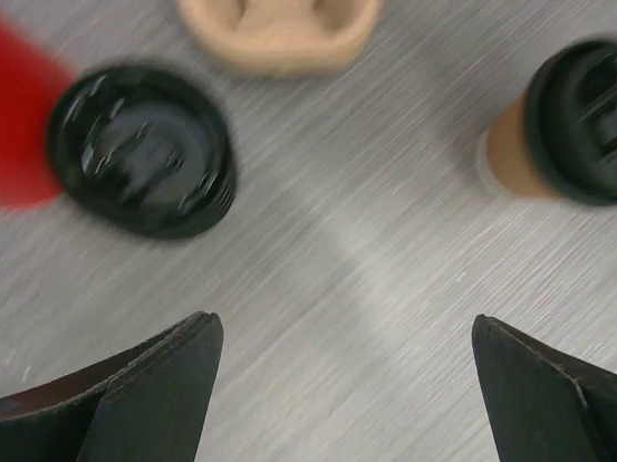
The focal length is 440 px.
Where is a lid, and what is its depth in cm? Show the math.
Position in the image: (140, 144)
Edges: (109, 219), (183, 79)
Size in the image = √((183 - 109)² + (219 - 79)²) = 158 px
Real size ≈ 8.1 cm
Distance = focal length · real size / size in the image = 440 · 8.1 / 158 = 22.6 cm
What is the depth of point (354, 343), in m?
0.31
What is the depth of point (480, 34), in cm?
30.8
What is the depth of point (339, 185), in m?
0.30
